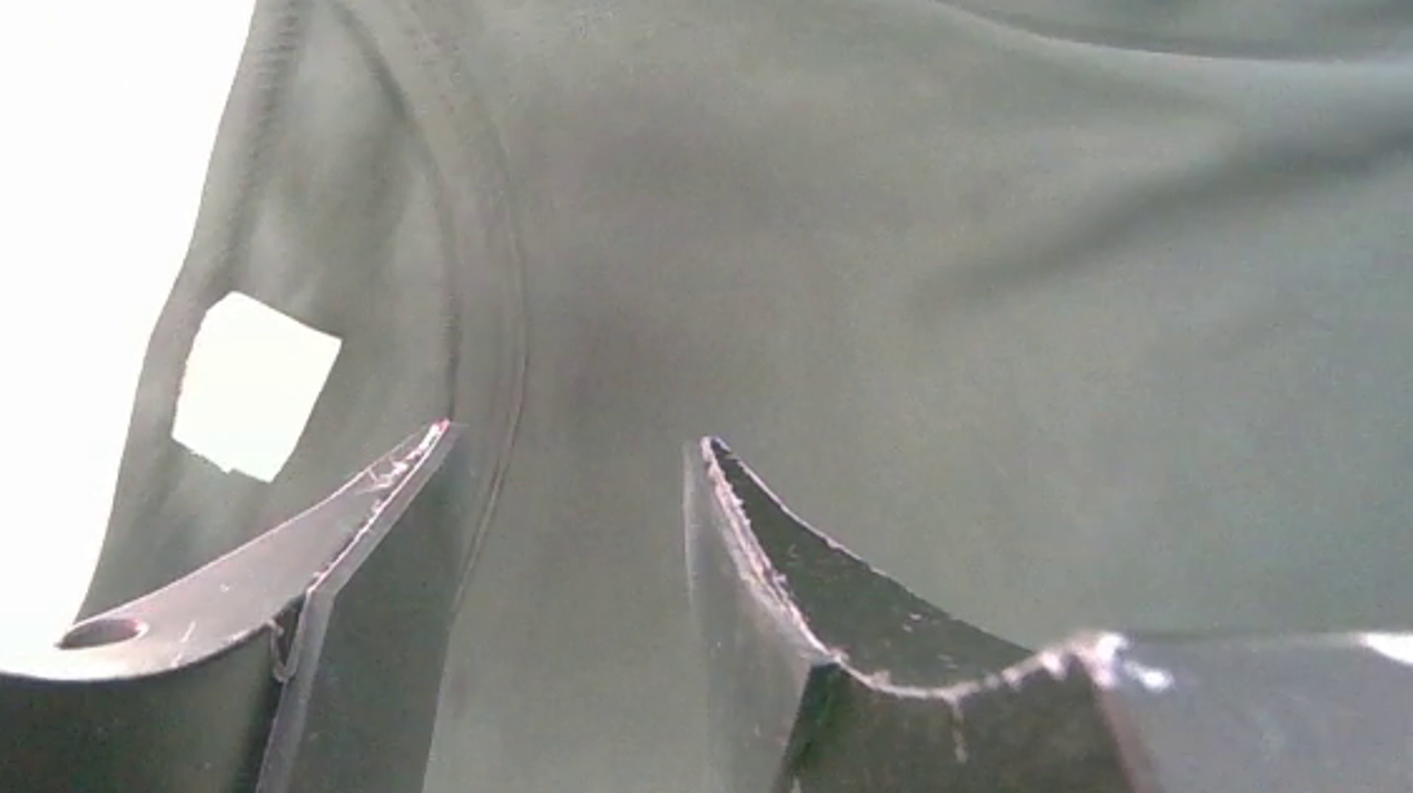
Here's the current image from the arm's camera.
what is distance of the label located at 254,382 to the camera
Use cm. Approximately 21.9 cm
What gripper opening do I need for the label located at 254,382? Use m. Approximately 0.028 m
